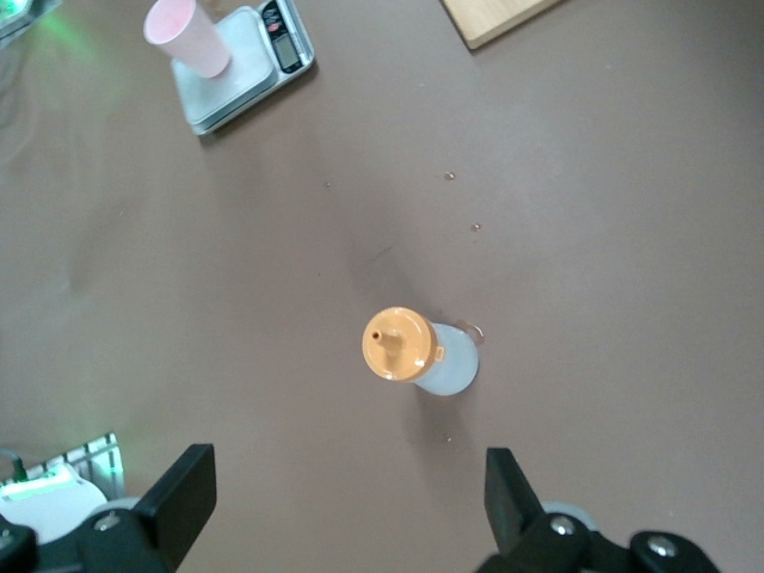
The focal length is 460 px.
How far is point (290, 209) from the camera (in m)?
0.586
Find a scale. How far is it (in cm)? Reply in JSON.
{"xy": [266, 38], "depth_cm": 63.3}
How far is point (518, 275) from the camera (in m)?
0.470
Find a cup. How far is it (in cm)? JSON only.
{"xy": [179, 26], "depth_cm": 55.4}
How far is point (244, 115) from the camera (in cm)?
65.0
